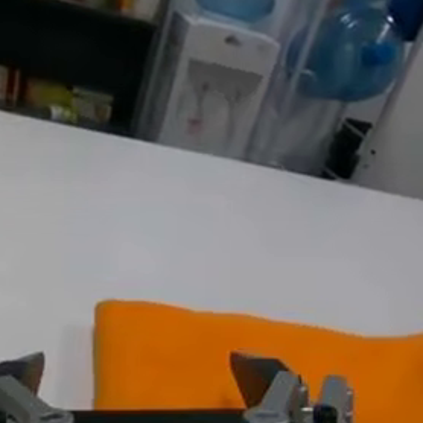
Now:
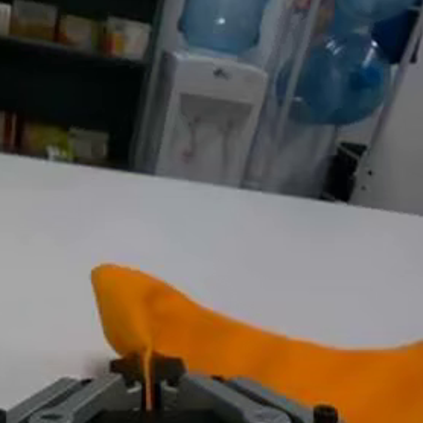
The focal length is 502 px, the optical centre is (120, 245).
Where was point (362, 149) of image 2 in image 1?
[367, 127]
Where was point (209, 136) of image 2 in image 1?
[215, 105]
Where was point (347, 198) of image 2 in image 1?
[349, 175]
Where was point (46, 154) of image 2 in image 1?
[49, 113]
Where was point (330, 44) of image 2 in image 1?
[345, 18]
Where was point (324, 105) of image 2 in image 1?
[334, 80]
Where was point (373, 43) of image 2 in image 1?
[389, 18]
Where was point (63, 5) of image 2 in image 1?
out of view
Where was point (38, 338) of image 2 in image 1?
[55, 307]
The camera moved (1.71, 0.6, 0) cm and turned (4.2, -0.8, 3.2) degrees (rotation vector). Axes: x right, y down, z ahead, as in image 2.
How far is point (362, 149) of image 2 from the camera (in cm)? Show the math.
Same point in image 1: (367, 127)
Lens distortion: small
Without the rotation = (367, 127) rotated by (-4.2, 0.8, -3.2) degrees = (366, 151)
Parallax in x = 366 - 362 = 4 px, too small to triangulate
Depth ≈ 192.6 cm
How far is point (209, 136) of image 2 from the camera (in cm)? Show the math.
Same point in image 1: (215, 105)
Lens distortion: small
Without the rotation = (215, 105) rotated by (-4.2, 0.8, -3.2) degrees = (214, 138)
Parallax in x = 214 - 209 = 5 px, too small to triangulate
Depth ≈ 161.6 cm
